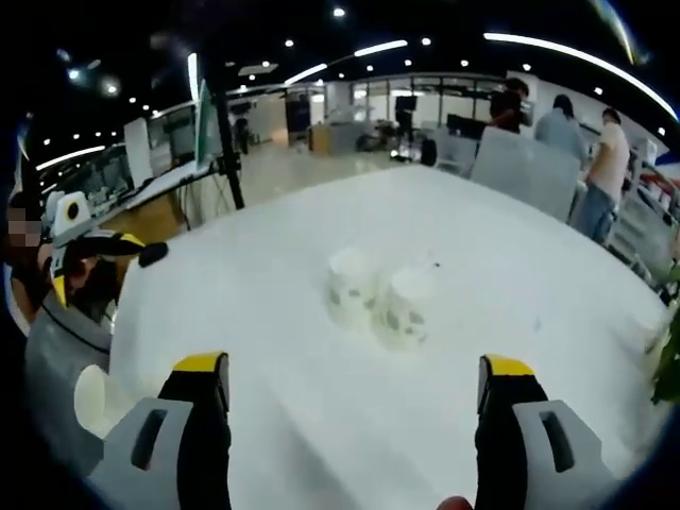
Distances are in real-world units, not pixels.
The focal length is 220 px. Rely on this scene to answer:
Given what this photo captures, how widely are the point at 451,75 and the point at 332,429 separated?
20.280 ft

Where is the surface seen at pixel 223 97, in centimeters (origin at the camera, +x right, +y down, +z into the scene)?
(-39.4, -49.8, 47.9)

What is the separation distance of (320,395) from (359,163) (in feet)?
15.24

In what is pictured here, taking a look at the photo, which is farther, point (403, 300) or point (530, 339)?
point (530, 339)

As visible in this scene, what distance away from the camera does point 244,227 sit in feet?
1.66

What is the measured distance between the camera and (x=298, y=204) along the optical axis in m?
0.61

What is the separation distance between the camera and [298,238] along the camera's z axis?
0.45 m

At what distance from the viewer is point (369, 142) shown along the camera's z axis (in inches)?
199.14

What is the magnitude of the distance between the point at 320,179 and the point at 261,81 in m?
3.96

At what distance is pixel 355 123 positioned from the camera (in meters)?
4.70

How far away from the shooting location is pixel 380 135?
5.02 meters

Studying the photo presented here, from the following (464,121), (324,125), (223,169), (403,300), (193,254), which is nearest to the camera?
(403,300)

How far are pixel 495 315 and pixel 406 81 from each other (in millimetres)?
6104

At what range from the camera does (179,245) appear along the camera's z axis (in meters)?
0.46

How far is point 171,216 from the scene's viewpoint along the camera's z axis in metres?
1.40

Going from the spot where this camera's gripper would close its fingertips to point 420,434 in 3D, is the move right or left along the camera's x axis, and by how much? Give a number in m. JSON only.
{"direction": "right", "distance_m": 0.055}

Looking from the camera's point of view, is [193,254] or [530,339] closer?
[530,339]

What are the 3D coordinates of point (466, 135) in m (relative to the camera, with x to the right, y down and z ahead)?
(2.347, -2.494, 3.650)

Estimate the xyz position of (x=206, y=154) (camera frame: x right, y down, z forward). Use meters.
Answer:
(-0.411, -0.295, 0.495)

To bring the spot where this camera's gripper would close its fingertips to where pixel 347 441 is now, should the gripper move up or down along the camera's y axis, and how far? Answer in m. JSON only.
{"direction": "down", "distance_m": 0.117}

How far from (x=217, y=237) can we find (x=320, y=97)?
20.266ft

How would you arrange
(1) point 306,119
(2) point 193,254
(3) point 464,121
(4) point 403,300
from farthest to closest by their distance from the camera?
(1) point 306,119 > (3) point 464,121 > (2) point 193,254 > (4) point 403,300

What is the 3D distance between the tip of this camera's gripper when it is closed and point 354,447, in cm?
12.4

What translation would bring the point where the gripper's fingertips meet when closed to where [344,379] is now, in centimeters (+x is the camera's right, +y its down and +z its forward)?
(-1.8, 7.5, 8.9)

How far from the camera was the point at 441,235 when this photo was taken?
45.6 centimetres

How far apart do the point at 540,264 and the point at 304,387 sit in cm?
50.2

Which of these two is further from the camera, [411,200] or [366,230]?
[411,200]
